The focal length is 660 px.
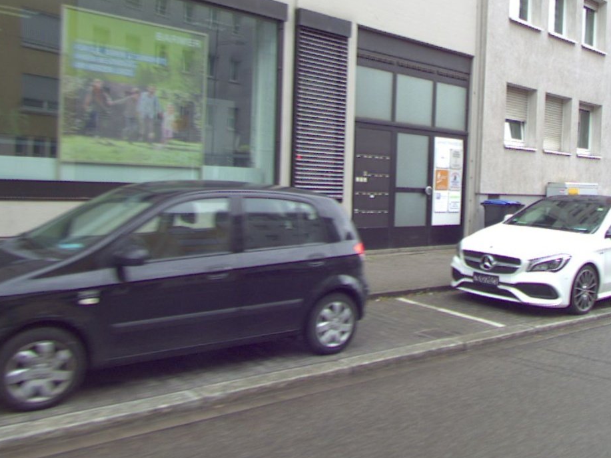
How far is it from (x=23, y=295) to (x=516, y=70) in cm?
1263

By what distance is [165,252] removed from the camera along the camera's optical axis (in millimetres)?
5068

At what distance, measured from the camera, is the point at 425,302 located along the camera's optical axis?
829 cm

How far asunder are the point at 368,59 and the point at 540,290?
5.74m

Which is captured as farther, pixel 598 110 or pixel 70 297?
pixel 598 110

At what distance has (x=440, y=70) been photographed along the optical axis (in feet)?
43.3

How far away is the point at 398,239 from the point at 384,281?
144 inches

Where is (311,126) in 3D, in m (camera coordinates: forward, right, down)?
(11.42, 0.12, -1.72)

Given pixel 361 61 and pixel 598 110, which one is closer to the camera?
pixel 361 61

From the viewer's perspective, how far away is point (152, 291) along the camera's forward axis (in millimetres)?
4912

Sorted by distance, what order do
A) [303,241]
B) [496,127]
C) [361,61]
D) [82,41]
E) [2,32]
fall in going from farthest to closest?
[496,127], [2,32], [361,61], [82,41], [303,241]

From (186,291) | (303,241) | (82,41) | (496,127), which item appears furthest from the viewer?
(496,127)

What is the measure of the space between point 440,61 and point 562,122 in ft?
16.5

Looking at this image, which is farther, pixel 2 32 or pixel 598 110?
pixel 598 110

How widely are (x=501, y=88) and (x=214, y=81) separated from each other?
6.30 m

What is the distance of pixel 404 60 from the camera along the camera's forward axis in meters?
12.5

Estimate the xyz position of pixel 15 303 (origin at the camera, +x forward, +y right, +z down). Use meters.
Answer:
(4.40, -1.83, 0.45)

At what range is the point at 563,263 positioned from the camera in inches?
304

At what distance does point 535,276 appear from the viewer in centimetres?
776

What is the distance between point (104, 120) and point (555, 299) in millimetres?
6200

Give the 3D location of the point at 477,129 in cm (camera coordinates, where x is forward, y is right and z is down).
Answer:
(1392, 371, -206)

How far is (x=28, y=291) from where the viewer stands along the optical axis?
14.7ft

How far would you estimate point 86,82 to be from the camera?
8.78 meters
